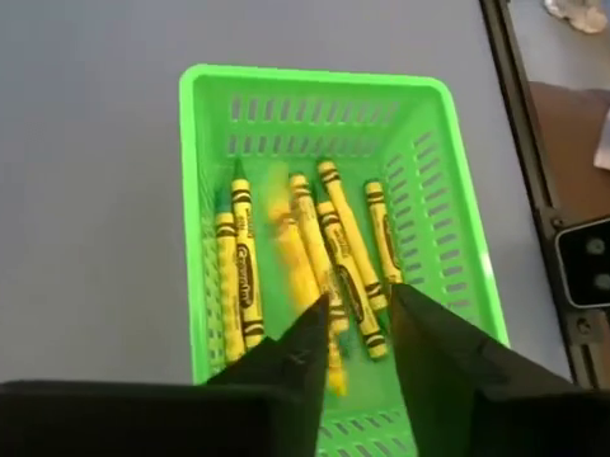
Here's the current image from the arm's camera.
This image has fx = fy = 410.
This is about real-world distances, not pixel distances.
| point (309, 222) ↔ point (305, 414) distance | 0.144m |
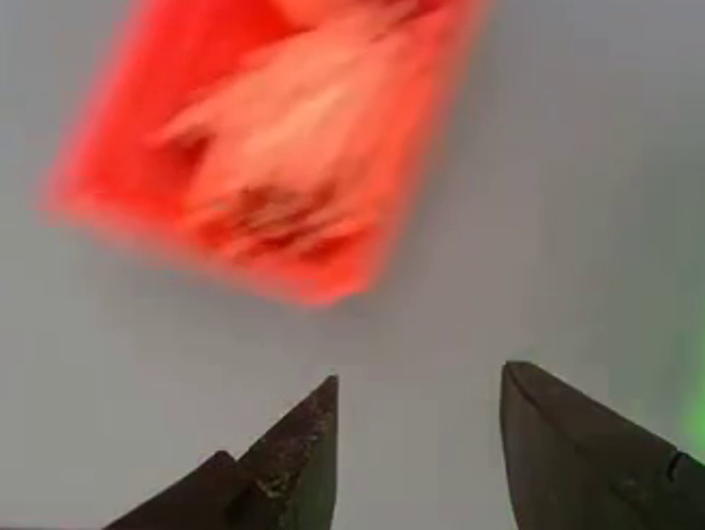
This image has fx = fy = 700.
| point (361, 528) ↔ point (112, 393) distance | 0.114m |
